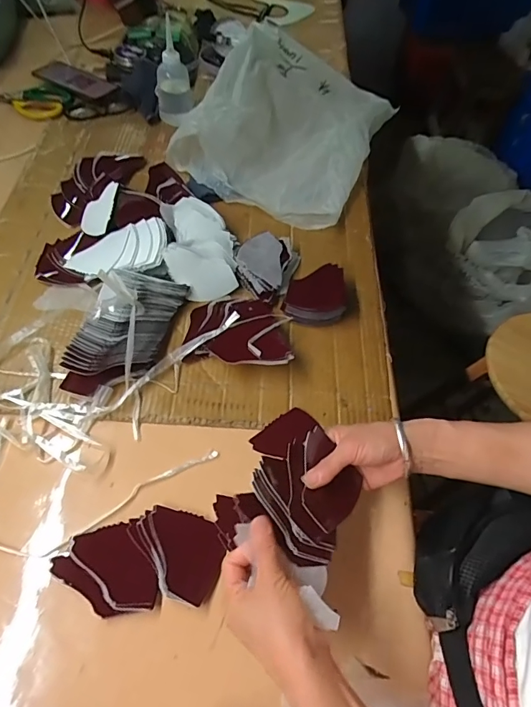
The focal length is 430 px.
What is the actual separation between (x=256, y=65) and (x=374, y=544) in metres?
0.826

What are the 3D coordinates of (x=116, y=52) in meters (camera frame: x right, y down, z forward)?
(-0.327, -0.661, 0.938)

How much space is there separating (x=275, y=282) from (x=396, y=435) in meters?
0.293

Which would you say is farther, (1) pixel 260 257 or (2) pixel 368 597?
(1) pixel 260 257

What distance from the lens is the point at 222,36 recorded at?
0.912 m

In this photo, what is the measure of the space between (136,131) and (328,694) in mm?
901

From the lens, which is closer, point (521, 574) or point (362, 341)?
point (521, 574)

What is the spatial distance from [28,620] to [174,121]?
84.1cm

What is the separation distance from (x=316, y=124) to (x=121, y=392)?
0.701 meters

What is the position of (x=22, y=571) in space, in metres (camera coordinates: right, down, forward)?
(-0.248, 0.222, 0.436)

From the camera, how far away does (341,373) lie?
578mm

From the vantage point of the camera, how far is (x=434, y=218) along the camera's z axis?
5.012 ft

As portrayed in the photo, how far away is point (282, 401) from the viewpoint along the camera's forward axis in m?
0.548

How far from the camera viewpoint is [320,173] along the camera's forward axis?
0.795 meters

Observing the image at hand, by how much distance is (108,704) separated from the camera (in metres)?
0.386

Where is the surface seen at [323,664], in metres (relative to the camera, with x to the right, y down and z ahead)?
(0.043, 0.231, 0.317)

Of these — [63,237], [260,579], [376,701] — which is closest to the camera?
[260,579]

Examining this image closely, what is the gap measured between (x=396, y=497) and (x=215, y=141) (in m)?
0.613

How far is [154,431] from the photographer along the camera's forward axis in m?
0.525

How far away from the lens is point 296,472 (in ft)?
1.446

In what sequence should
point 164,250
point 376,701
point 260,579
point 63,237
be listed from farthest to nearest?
1. point 63,237
2. point 164,250
3. point 376,701
4. point 260,579

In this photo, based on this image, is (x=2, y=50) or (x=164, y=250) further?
(x=2, y=50)

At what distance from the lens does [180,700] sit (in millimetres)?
389
